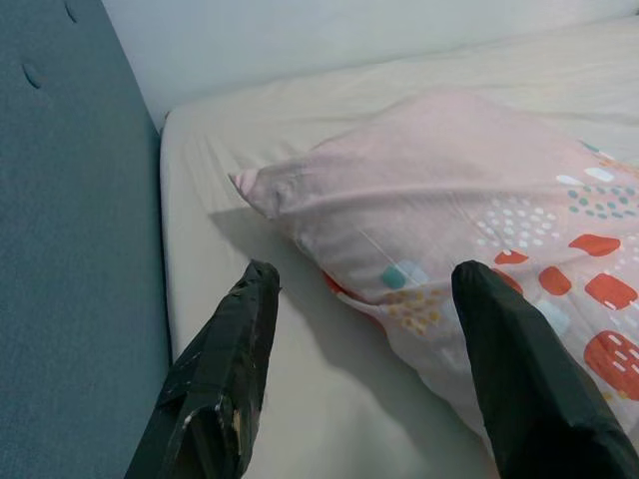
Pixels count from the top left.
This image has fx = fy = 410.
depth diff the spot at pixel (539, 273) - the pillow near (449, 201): -6.4 cm
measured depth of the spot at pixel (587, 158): 40.9 cm
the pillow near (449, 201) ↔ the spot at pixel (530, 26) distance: 89.2 cm
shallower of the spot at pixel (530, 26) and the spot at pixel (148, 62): The spot at pixel (148, 62)
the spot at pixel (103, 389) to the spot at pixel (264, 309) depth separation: 23.1 cm
